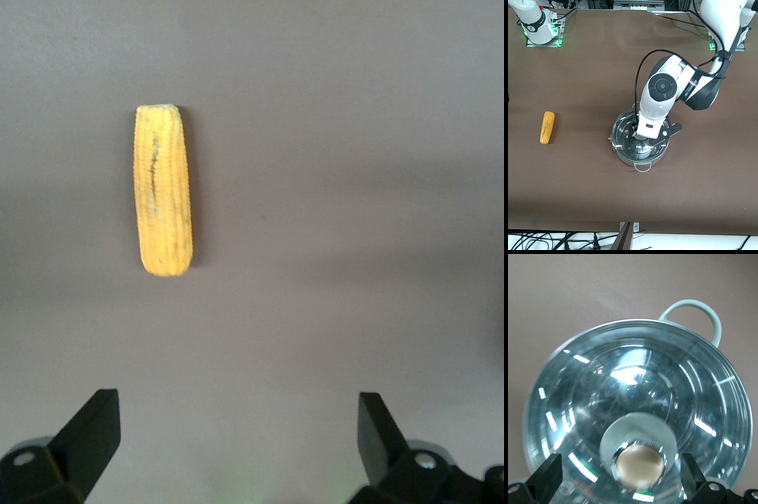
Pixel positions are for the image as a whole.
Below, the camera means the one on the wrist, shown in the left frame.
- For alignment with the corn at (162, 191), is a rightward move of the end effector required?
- no
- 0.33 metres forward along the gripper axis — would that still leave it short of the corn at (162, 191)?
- no
